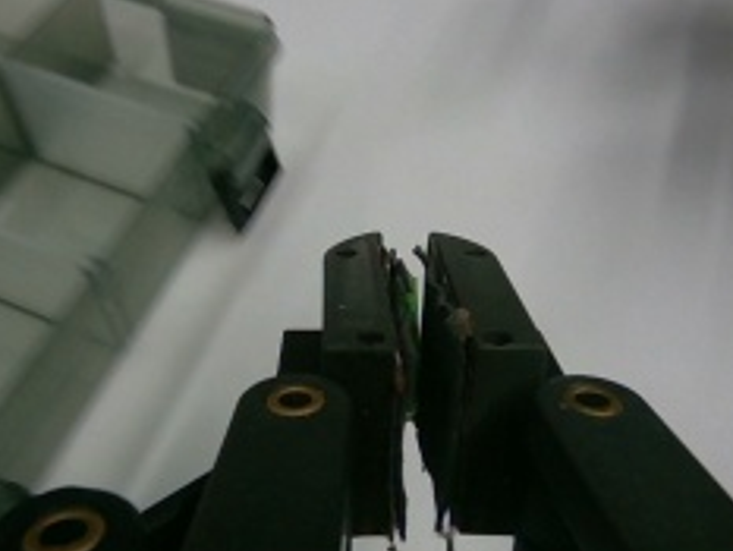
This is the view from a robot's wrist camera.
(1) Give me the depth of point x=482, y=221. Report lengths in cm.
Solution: 22cm
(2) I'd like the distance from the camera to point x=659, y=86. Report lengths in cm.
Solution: 26cm
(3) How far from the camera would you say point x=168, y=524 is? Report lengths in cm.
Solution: 6cm
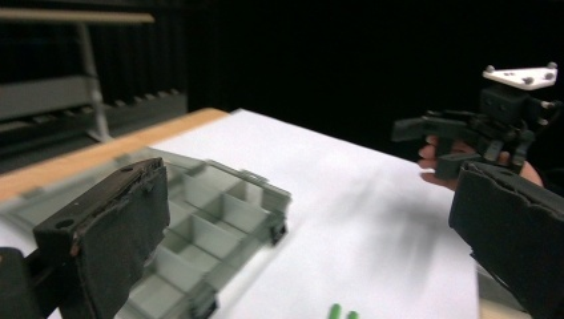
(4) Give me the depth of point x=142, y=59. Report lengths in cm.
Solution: 232cm
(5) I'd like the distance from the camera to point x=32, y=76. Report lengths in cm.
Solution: 166cm
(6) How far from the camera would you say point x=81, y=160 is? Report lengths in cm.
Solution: 47cm
